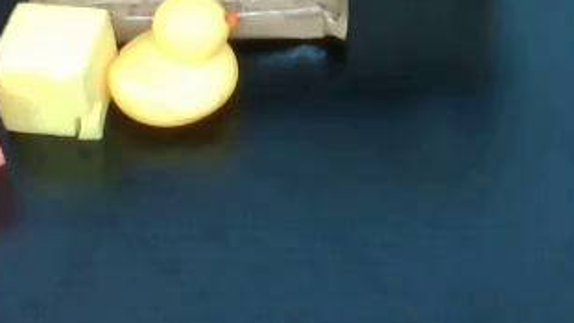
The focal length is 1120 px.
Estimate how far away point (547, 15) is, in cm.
48.9
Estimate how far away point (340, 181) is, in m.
0.419
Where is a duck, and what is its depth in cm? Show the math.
Location: (176, 74)
Endpoints: (136, 119), (230, 11)
Apparent size = √((230 - 136)² + (119 - 11)²) = 143 px
Real size ≈ 5.5 cm
Depth = focal length × real size / apparent size = 1120 × 5.5 / 143 = 43.1 cm
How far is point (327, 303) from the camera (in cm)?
38.0
